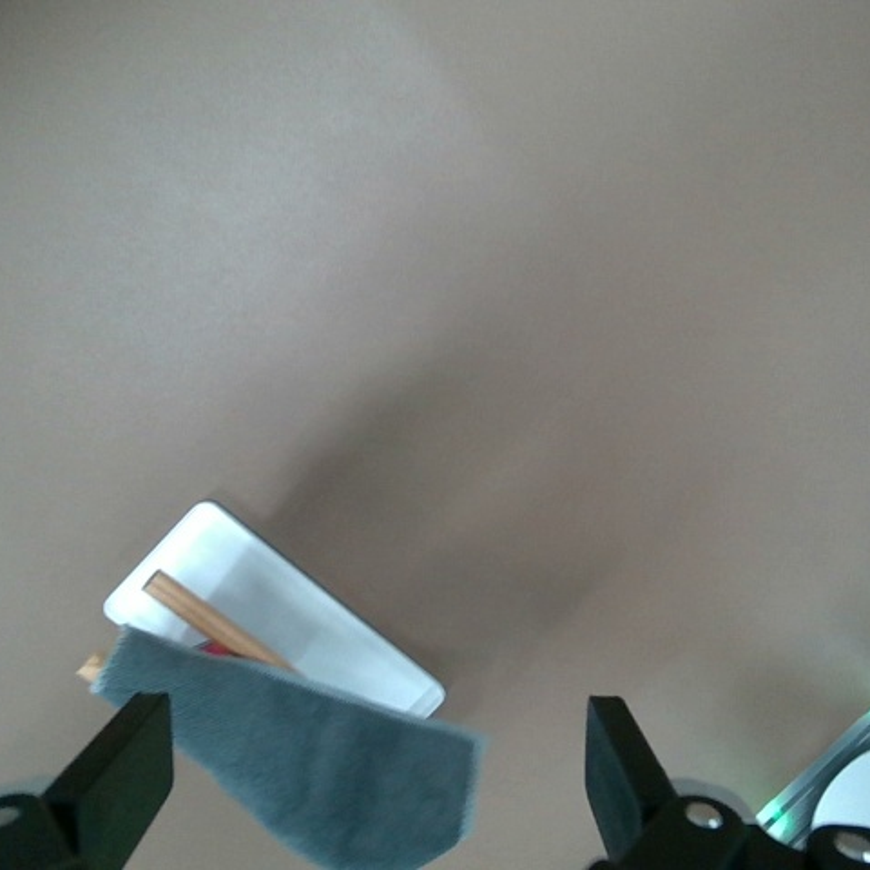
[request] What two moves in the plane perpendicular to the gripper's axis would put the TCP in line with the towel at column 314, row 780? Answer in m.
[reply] 0.034 left and 0.080 down
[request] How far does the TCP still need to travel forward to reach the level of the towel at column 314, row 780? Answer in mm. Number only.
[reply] 104
